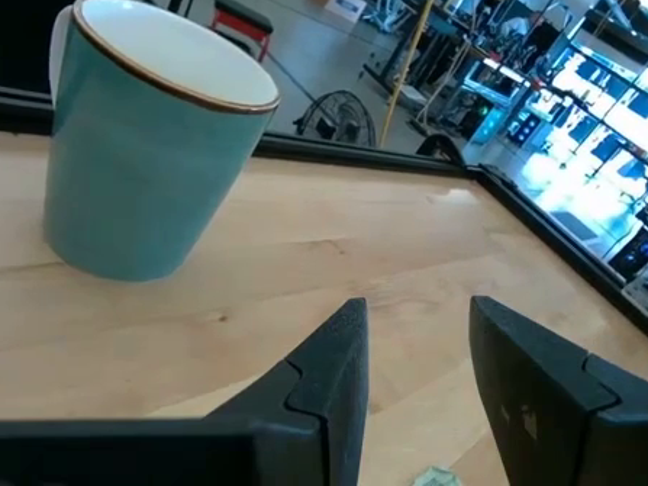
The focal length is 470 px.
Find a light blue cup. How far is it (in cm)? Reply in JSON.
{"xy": [167, 99], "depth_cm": 19.3}
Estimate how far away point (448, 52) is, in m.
4.001
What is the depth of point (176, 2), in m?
2.834
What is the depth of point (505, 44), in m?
4.068
